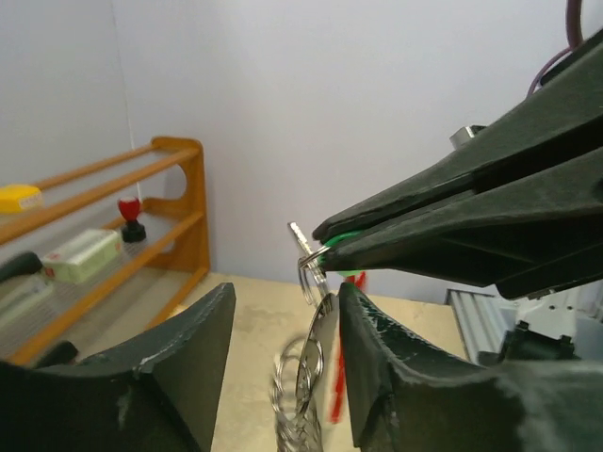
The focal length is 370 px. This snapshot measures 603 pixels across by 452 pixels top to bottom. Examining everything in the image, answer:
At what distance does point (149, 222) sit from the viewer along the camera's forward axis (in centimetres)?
74.3

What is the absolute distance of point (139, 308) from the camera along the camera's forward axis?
0.714 metres

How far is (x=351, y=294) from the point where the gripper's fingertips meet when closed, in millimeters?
32

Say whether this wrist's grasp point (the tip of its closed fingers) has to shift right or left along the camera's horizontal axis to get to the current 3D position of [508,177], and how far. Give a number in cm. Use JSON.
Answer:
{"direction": "right", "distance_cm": 6.8}

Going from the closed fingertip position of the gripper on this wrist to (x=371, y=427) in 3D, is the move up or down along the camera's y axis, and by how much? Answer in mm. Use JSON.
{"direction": "down", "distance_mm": 19}

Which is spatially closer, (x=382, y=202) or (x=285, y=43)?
(x=382, y=202)

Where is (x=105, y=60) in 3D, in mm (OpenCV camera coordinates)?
(-394, -331, 712)

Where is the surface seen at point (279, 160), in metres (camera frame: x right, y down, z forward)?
(-0.056, -0.144, 0.772)

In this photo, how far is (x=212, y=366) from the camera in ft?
0.354

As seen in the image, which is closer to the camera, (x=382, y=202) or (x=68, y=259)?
(x=382, y=202)

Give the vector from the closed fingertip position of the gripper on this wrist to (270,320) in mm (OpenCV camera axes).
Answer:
(-60, 151, 559)

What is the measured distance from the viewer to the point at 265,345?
645mm

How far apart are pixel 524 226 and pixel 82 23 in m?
0.797

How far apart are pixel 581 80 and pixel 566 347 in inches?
18.20

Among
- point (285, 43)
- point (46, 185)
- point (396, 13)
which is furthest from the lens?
point (285, 43)

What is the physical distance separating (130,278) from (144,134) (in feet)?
1.056

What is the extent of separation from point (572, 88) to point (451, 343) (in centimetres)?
65.0

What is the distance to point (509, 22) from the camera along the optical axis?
604 millimetres

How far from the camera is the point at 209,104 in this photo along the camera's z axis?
2.472 feet

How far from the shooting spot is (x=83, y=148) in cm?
68.6

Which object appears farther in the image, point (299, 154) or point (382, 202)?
point (299, 154)

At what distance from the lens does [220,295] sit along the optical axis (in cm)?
12.5

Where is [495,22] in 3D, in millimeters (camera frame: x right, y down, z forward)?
(317, -348, 608)

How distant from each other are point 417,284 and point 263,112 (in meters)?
0.500

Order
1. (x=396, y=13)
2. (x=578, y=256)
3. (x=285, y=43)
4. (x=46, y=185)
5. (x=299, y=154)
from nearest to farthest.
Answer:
(x=578, y=256) → (x=46, y=185) → (x=396, y=13) → (x=285, y=43) → (x=299, y=154)

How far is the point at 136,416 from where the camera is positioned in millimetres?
59

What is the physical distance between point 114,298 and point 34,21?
1.629 feet
